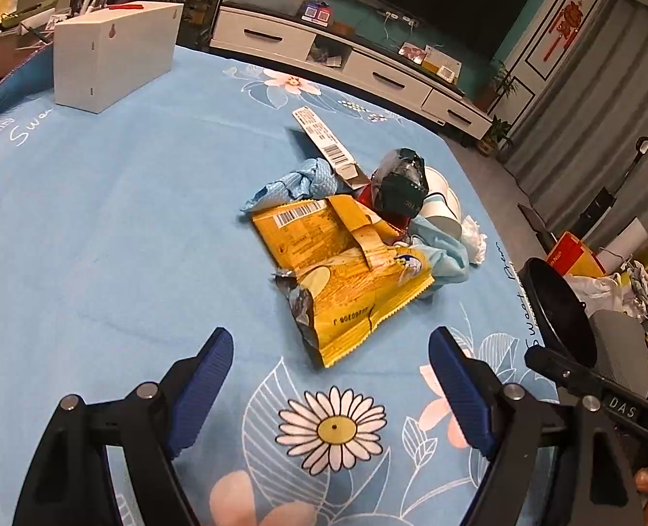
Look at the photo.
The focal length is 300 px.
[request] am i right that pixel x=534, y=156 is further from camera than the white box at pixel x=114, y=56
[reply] yes
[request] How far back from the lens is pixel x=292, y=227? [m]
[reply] 0.221 m
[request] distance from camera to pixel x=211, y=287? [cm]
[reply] 19.4 cm
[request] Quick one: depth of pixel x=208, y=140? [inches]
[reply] 11.2 in
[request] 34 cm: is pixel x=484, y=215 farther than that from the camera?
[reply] yes
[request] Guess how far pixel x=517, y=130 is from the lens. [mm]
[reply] 2135 mm
